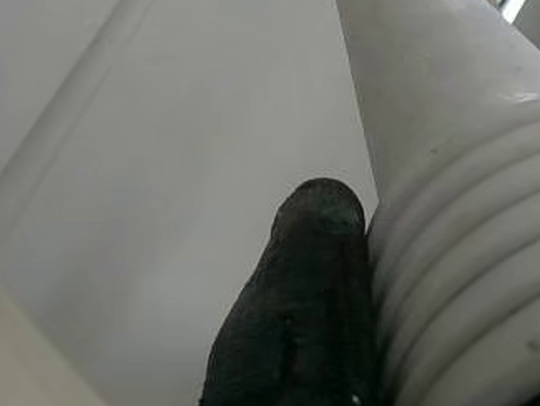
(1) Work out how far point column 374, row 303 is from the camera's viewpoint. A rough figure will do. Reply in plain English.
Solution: Maybe 71 mm.
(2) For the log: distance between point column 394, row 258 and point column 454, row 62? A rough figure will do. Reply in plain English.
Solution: I get 32 mm.
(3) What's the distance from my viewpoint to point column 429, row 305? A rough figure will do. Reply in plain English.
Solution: I'd say 68 mm.
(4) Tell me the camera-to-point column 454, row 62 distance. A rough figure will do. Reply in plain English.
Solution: Point column 454, row 62 sits about 88 mm away.
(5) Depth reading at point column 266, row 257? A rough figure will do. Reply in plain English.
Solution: About 76 mm from the camera.
